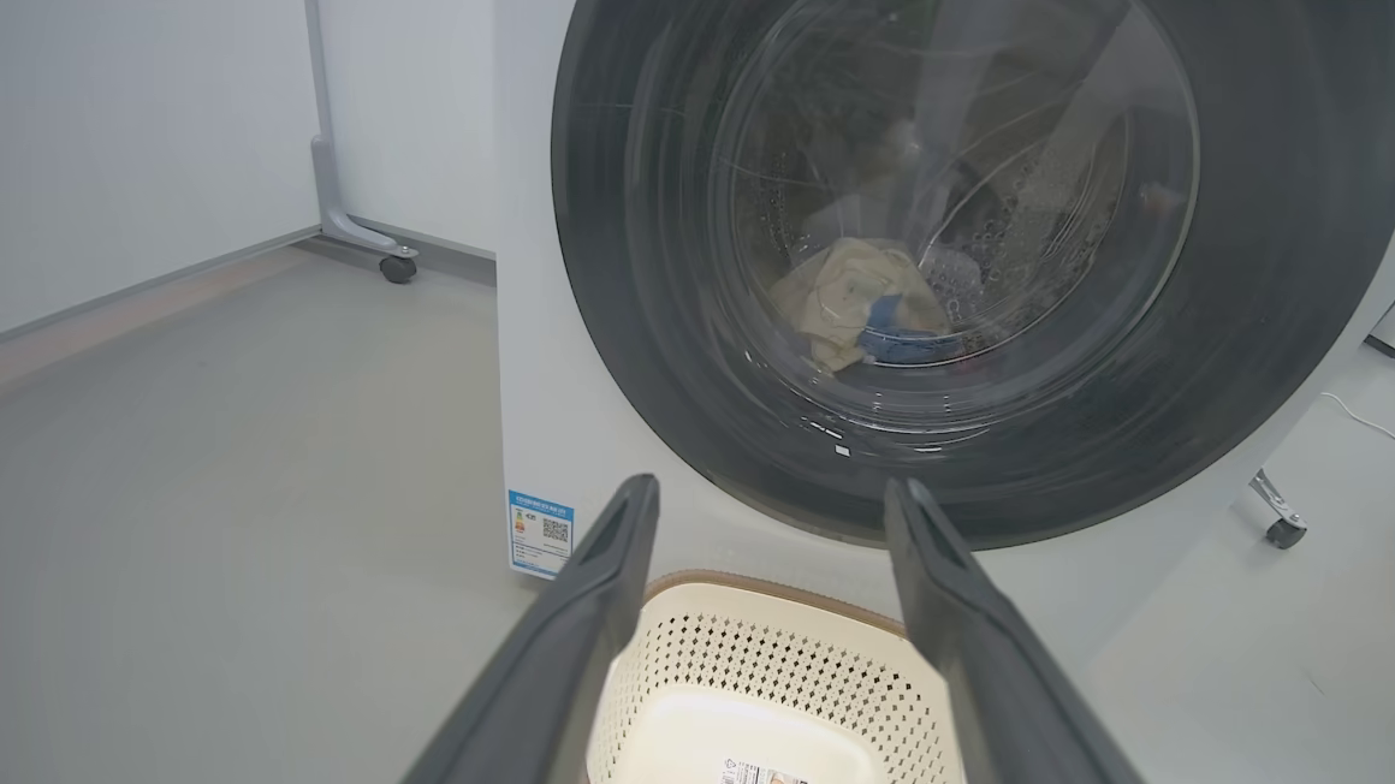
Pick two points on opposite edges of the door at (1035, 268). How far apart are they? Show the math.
Physical size ≈ 46.1 cm
Edges: (568, 268), (1376, 268)
Size in the image = 1376 - 568 = 808 px
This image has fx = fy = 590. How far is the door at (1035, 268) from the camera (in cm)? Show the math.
Depth = focal length × physical size / size in the image = 590 × 46.1 / 808 = 33.7 cm
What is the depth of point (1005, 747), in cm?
5.8
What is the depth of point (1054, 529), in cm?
42.0
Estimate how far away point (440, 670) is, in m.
0.53
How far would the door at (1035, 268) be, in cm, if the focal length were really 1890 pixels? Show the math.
Depth = focal length × physical size / size in the image = 1890 × 46.1 / 808 = 107.8 cm
